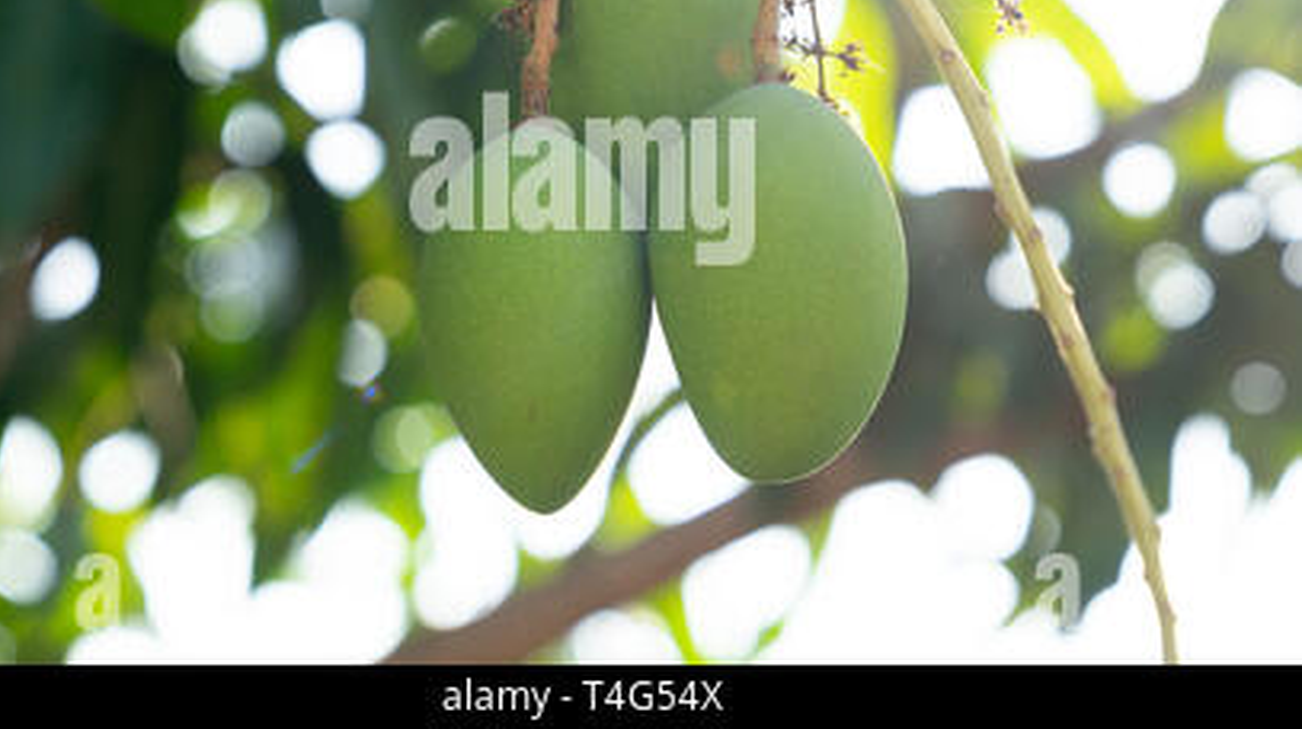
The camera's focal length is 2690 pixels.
Q1. For this photo, is pixel (244,107) or the unripe mango fruit located at (788,295) closer to the camera? Answer in a sentence.
A1. The unripe mango fruit located at (788,295) is closer.

Q2. What's the camera depth reading for pixel (673,4), in metres? Tell me briefly.
A2. Roughly 0.75 m from the viewpoint.

Q3. Let me know the depth of pixel (247,94). Measure in metres. Answer in a sentence.
A3. Its depth is about 1.39 m.

Q4. Camera distance of pixel (356,378), in metres? Answer in a sentence.
A4. It's 1.38 m away.

Q5. Judging from the image, how far is the unripe mango fruit located at (788,295) from pixel (673,4), in metres? Tell me briefly.
A5. Close to 0.11 m.

Q6. What is the true 3D distance from pixel (247,94) to pixel (356,378), in metres? Tell me briefly.
A6. Straight line: 0.16 m.

